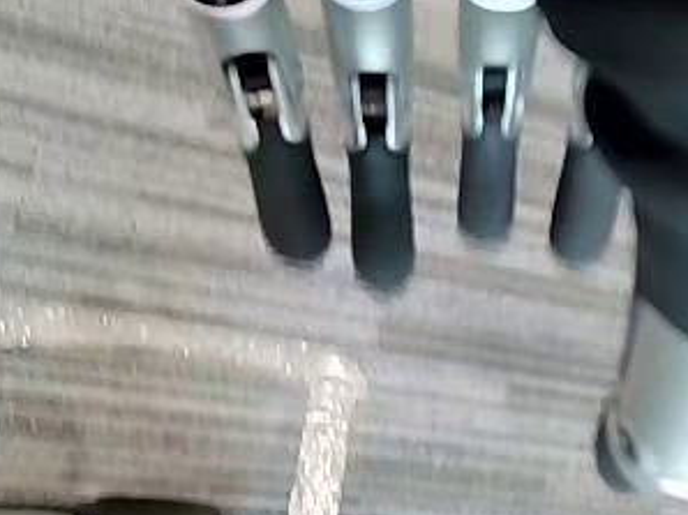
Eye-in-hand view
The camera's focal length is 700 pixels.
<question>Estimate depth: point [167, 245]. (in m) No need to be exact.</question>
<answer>0.60 metres</answer>
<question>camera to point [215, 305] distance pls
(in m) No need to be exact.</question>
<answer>0.60 metres</answer>
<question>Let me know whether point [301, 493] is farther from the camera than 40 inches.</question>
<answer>nope</answer>
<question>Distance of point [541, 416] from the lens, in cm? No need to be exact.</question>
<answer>63 centimetres</answer>
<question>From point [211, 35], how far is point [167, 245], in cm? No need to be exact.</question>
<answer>49 centimetres</answer>
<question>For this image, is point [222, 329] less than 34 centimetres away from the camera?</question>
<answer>nope</answer>
